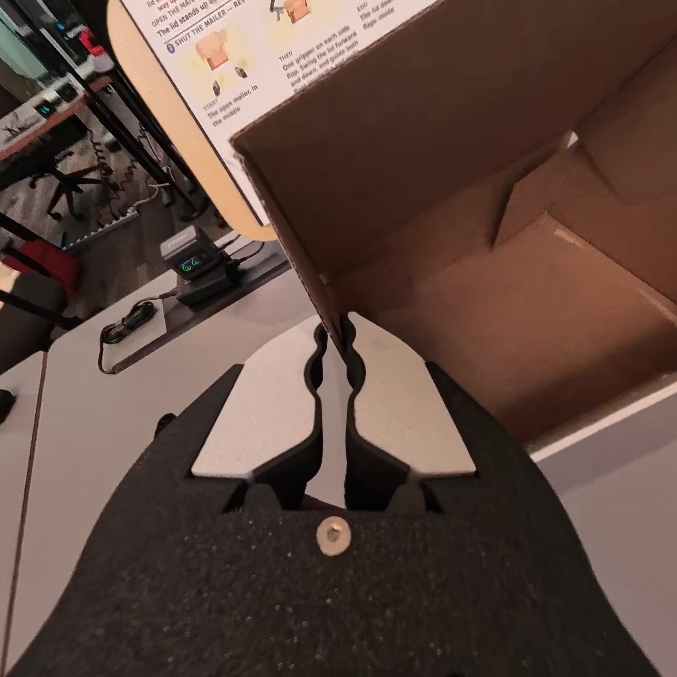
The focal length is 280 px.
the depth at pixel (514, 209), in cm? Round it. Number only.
32

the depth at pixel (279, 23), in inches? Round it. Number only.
11

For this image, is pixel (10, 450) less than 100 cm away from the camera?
yes

